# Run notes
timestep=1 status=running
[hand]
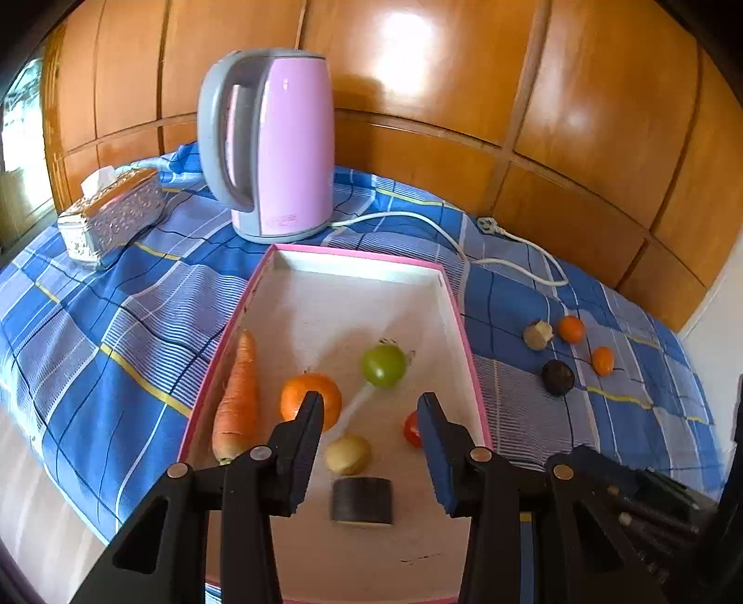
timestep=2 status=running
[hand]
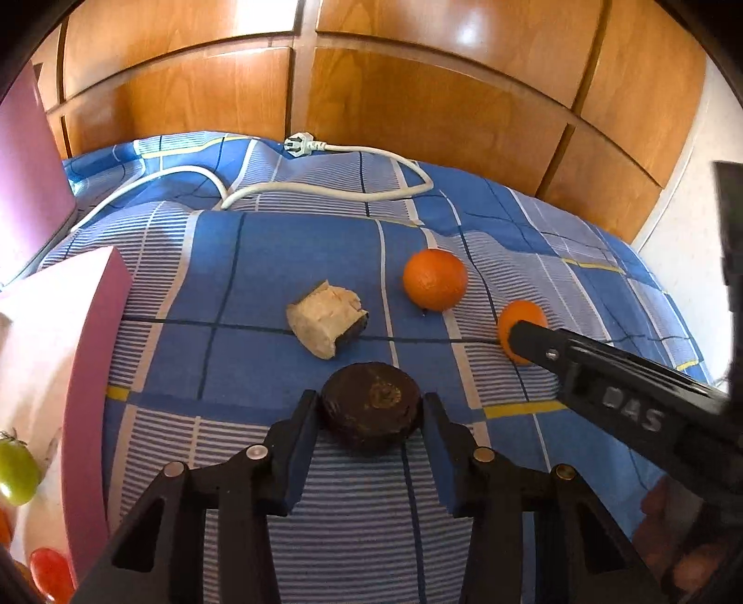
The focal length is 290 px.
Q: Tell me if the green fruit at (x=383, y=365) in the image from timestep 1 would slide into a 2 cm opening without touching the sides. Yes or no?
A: No
